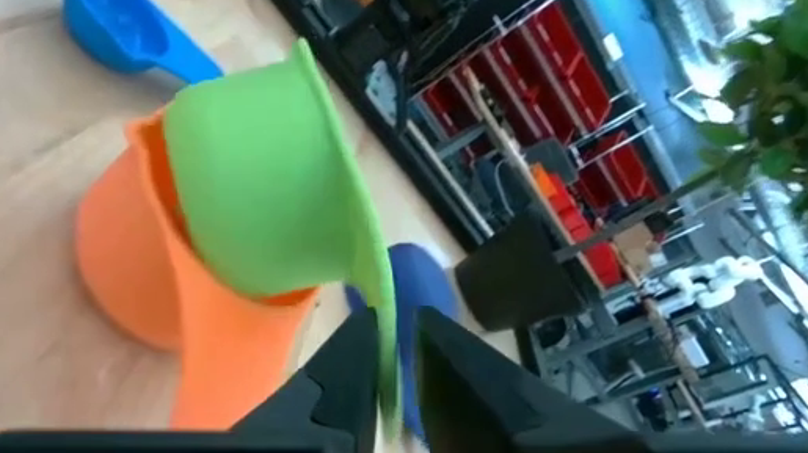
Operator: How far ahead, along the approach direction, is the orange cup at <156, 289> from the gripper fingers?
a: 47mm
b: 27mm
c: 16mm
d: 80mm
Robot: a: 47mm
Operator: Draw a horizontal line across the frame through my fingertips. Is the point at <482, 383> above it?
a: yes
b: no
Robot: b: no
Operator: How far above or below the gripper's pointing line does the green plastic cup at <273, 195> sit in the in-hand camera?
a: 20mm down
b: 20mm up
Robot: b: 20mm up
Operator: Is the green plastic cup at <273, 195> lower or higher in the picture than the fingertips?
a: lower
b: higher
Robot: b: higher
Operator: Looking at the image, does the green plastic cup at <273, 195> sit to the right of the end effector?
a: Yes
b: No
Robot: b: No
